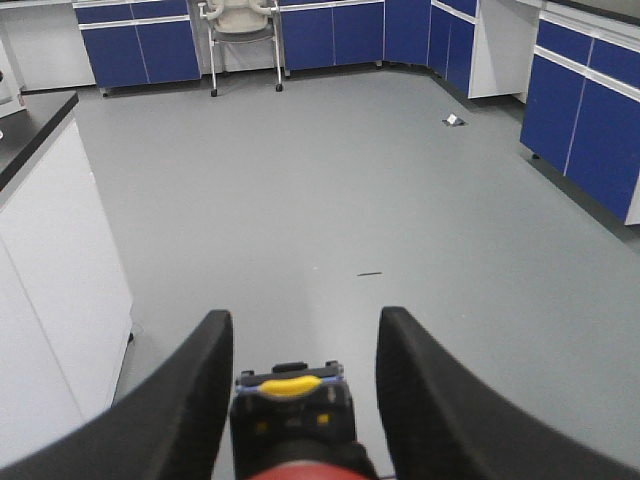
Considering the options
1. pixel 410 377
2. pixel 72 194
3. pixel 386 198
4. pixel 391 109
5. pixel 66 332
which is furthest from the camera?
pixel 391 109

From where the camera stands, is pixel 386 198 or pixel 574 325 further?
pixel 386 198

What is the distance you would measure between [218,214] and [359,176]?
71.4 cm

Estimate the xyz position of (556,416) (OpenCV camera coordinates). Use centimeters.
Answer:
(61.9, 49.2, 124.3)

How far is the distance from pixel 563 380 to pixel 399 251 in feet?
2.32

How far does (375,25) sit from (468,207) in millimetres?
2209

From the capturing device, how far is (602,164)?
6.115 ft

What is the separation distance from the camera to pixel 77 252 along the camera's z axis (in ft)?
3.95

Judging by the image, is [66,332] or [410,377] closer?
[410,377]

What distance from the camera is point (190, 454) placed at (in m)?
0.08

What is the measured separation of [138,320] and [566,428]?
127.6 cm

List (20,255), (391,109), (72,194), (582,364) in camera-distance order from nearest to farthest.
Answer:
(20,255)
(72,194)
(582,364)
(391,109)

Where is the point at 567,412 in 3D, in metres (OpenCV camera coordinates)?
(0.650, 0.485, 1.250)

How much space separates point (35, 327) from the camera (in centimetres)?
96.5

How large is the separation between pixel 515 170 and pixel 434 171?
373mm

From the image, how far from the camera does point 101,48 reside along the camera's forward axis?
365.0cm

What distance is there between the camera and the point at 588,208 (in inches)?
79.96

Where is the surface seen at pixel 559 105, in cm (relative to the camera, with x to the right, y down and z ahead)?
(104.6, -47.3, 207.4)

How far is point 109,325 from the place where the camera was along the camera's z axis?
1.37 m

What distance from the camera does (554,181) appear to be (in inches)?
88.21

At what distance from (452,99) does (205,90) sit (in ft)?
6.13

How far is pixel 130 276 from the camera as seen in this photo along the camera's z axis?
1856 mm

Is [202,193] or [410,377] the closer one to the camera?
[410,377]
